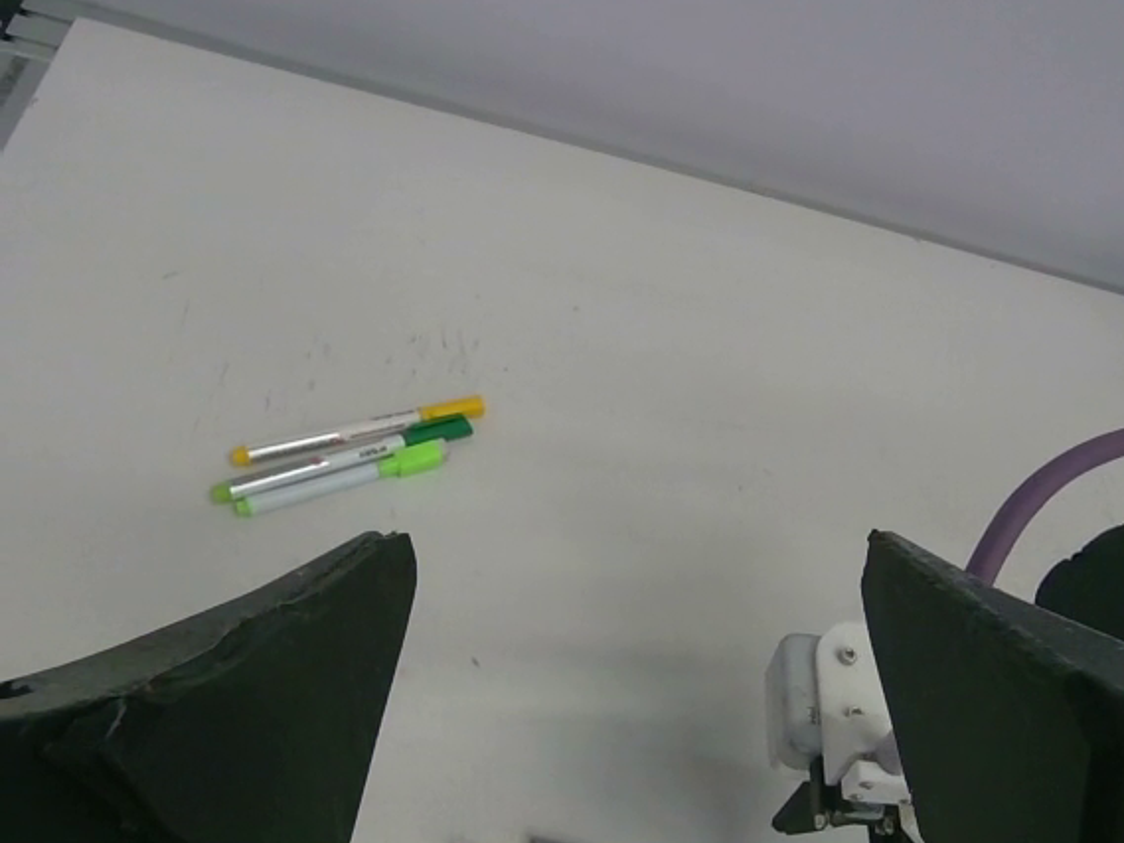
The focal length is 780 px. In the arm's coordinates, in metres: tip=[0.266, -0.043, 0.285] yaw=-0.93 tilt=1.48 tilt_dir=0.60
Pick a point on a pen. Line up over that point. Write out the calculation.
Pen: pixel (427, 455)
Spot straight below the gripper: (433, 793)
Offset right in the picture ≈ -0.031 m
Offset up in the picture ≈ 0.173 m
Picture right, in the arm's axes = (cos(yaw), sin(yaw)) = (cos(-0.93), sin(-0.93)) = (0.598, -0.802)
Picture up, in the arm's axes = (-sin(yaw), cos(yaw)) = (0.802, 0.598)
Move = offset right × picture right + offset up × picture up = -0.031 × (0.598, -0.802) + 0.173 × (0.802, 0.598) = (0.120, 0.128) m
New position = tip + move = (0.266, -0.043) + (0.120, 0.128) = (0.386, 0.085) m
Distance to move = √(0.120² + 0.128²) = 0.175 m
Already lined up (within 0.02 m)? 0.175 ≥ 0.02, so no
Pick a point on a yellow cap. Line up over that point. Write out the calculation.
Yellow cap: pixel (471, 405)
Spot straight below the gripper: (433, 793)
Offset right in the picture ≈ -0.011 m (measured parallel to the ground, though from here the point appears right of the landing spot)
Offset up in the picture ≈ 0.213 m
Picture right, in the arm's axes = (cos(yaw), sin(yaw)) = (cos(-0.93), sin(-0.93)) = (0.598, -0.802)
Picture up, in the arm's axes = (-sin(yaw), cos(yaw)) = (0.802, 0.598)
Move = offset right × picture right + offset up × picture up = -0.011 × (0.598, -0.802) + 0.213 × (0.802, 0.598) = (0.164, 0.136) m
New position = tip + move = (0.266, -0.043) + (0.164, 0.136) = (0.430, 0.093) m
Distance to move = √(0.164² + 0.136²) = 0.213 m
Already lined up (within 0.02 m)? 0.213 ≥ 0.02, so no
